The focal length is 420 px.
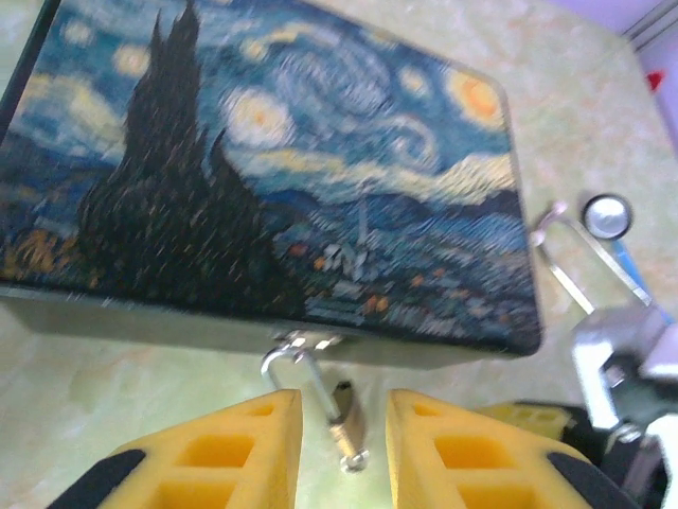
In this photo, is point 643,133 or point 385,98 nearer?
point 385,98

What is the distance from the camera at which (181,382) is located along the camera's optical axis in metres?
0.212

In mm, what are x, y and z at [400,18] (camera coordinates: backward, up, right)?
(-398, 227, 60)

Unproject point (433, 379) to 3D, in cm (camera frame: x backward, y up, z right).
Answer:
(-27.4, -8.2, 6.3)

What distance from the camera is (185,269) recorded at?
5.82 inches

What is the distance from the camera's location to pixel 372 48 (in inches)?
9.08

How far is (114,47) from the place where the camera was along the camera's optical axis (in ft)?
0.545

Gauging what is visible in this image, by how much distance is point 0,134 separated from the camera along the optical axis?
0.451ft

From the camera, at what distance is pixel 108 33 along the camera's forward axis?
0.167 metres

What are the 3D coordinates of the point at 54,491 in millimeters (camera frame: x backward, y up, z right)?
(-177, -102, -122)

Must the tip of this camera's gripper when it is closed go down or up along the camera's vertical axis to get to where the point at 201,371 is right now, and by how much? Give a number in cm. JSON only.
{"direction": "down", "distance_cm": 3.2}

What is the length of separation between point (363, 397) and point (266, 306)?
0.122 m

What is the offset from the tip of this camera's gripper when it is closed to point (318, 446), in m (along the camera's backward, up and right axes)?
(-0.134, -0.077, -0.012)

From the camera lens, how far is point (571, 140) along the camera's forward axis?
449 mm

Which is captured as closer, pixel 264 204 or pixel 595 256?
pixel 264 204

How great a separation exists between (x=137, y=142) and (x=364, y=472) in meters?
0.205

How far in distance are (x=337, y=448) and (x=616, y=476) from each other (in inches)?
5.22

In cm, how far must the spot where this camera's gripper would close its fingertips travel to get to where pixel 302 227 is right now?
9.0

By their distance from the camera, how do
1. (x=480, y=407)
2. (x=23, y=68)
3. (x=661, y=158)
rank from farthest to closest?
(x=661, y=158), (x=480, y=407), (x=23, y=68)

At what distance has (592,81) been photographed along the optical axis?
0.522 metres

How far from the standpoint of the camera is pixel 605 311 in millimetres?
175

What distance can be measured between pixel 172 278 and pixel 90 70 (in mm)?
88

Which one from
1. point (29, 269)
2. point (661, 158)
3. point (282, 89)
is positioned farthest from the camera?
point (661, 158)

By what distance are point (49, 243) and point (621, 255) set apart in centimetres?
46.2

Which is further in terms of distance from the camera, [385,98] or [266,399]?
[385,98]

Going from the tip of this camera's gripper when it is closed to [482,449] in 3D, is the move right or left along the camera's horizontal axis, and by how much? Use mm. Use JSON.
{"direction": "right", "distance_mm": 23}

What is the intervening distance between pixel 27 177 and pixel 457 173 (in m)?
0.189
